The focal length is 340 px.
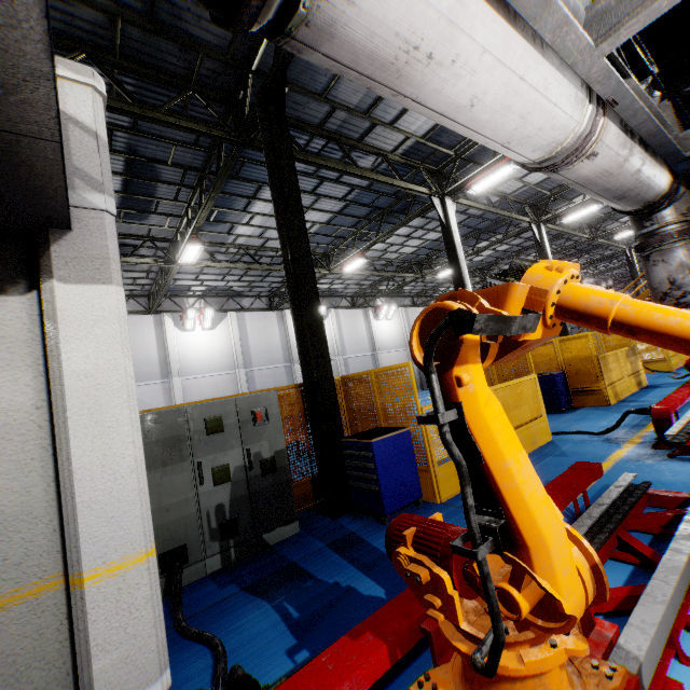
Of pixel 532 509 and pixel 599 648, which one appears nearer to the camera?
pixel 532 509

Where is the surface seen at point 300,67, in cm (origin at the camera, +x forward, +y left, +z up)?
(772, 100, 621)

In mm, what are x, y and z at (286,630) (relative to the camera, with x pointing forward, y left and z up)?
(3154, 537, -2607)

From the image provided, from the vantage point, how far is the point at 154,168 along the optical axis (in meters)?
10.0

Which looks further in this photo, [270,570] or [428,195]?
[428,195]

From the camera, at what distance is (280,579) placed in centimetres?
403

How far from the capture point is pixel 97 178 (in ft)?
10.2

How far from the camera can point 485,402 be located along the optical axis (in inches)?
57.1

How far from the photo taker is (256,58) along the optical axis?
7.16 metres

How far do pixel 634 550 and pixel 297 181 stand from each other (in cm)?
706

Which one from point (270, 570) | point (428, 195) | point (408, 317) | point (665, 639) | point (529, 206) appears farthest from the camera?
point (408, 317)

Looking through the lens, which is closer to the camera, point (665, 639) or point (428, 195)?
point (665, 639)

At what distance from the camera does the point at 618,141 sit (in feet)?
7.45

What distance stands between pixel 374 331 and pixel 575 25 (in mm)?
28365

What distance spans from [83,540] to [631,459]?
24.2 ft

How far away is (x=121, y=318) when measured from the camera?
9.94 ft

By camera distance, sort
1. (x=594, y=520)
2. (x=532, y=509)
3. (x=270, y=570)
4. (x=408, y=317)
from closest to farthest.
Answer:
1. (x=532, y=509)
2. (x=594, y=520)
3. (x=270, y=570)
4. (x=408, y=317)

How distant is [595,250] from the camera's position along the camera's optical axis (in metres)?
29.6

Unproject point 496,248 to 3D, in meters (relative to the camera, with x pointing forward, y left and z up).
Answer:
(23.75, -10.43, 6.64)

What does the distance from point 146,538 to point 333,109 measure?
997cm

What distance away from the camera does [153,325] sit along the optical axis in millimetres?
20031

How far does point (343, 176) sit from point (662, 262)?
10.5 meters

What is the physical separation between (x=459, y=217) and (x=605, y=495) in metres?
16.1
